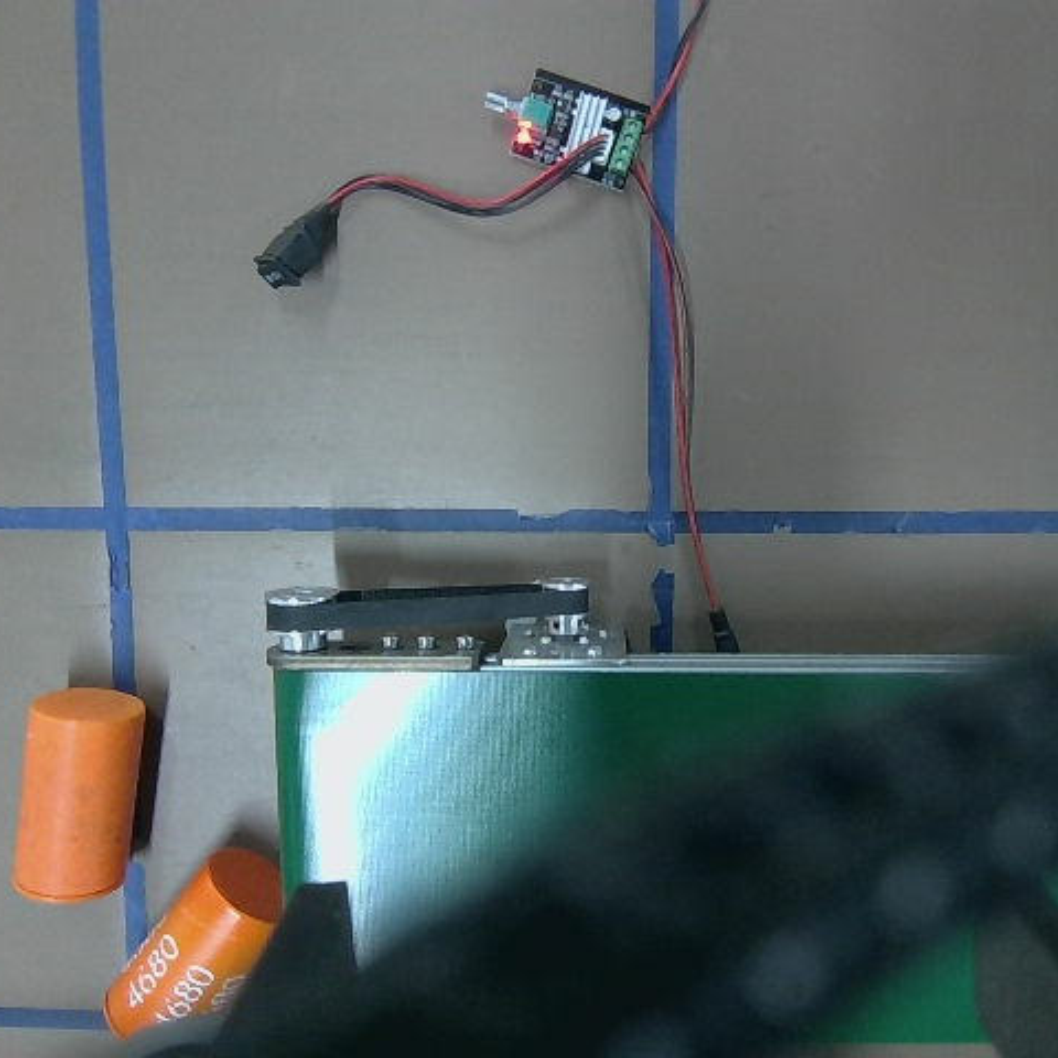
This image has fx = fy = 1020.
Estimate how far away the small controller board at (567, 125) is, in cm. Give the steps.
Real size: about 6.7 cm
Endpoints: (487, 98), (637, 149)
Size in pixels = sqrt((637 - 487)^2 + (149 - 98)^2) = 158 px
Depth = focal length * real size / size in pixels = 1020 * 6.7 / 158 = 43.3 cm
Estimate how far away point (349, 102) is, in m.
0.43
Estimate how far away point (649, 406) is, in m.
0.44
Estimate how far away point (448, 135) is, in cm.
43.0
